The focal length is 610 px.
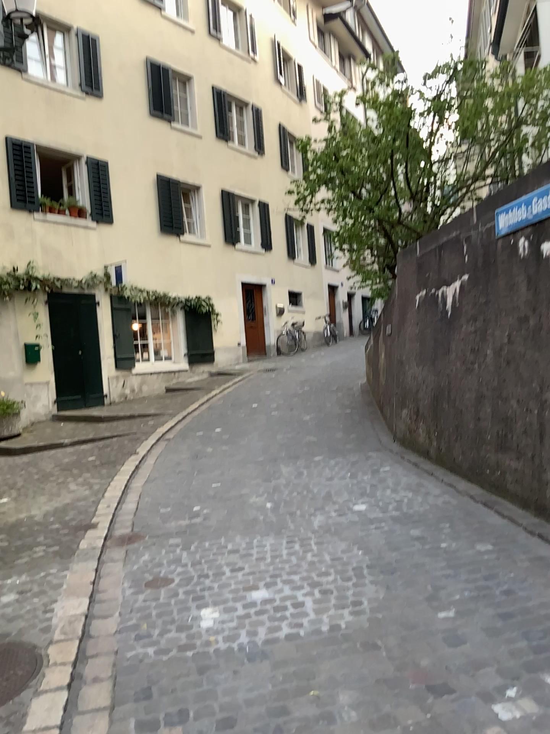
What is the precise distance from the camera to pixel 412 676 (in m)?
2.42

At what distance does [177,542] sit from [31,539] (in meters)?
1.12

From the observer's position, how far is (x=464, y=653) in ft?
8.34

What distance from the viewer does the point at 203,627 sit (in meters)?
2.99

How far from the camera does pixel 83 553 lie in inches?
163

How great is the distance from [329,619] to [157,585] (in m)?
1.13

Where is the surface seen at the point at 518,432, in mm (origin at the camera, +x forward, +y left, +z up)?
(4328, -1717, -482)

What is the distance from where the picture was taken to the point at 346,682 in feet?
7.95

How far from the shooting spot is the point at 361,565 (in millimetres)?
3561

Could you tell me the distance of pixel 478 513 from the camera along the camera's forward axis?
4.25 metres

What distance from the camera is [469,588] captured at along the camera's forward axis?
10.3 ft

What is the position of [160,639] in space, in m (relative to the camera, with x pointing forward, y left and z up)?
(2.92, 0.55, -1.31)

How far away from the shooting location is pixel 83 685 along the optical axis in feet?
8.50

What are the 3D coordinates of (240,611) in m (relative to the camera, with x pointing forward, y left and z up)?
(3.13, 0.18, -1.26)
